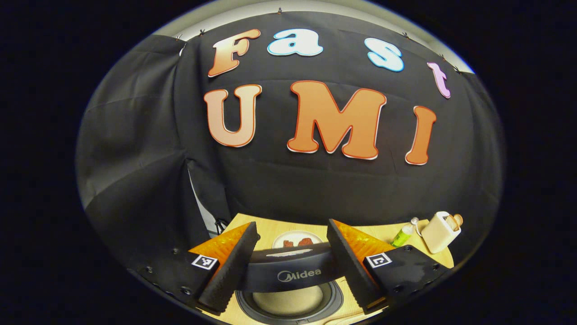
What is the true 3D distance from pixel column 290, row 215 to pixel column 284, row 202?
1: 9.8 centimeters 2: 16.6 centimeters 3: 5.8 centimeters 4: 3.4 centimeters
1
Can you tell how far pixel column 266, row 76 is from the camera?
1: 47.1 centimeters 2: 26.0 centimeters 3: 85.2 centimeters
1
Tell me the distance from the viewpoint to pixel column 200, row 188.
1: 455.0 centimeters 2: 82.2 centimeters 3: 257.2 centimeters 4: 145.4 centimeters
2
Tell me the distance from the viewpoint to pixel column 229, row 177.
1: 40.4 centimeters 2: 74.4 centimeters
2
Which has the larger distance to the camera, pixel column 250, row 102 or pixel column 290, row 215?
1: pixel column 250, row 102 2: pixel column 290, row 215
2
